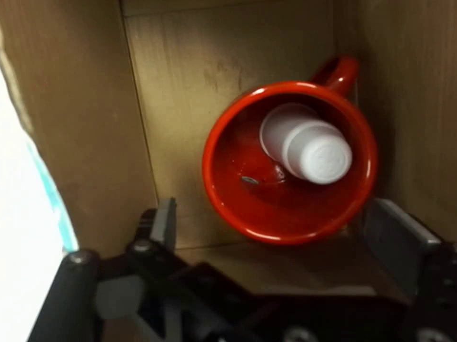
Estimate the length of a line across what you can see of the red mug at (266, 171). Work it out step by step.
Physical span ~ 9.6 cm
Opposite edges: (207, 195), (371, 130)
Span in the image = sqrt((371 - 207)**2 + (195 - 130)**2) = 176 px
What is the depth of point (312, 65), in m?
0.247
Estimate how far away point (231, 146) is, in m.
0.251
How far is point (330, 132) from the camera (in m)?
0.186
